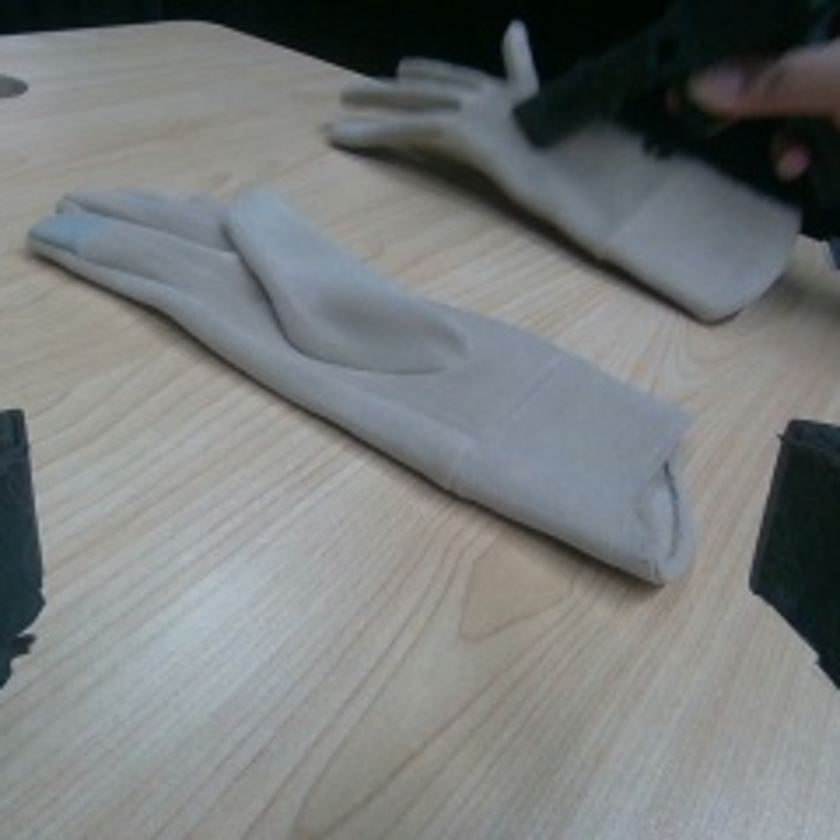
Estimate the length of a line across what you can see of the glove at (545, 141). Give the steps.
Actual size: about 22.3 cm
Endpoints: (401, 72), (789, 258)
Size in the image = sqrt((789 - 401)^2 + (258 - 72)^2) = 430 px
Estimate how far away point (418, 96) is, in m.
0.405
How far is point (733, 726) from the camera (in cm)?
16.4
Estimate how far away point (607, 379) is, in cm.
26.0
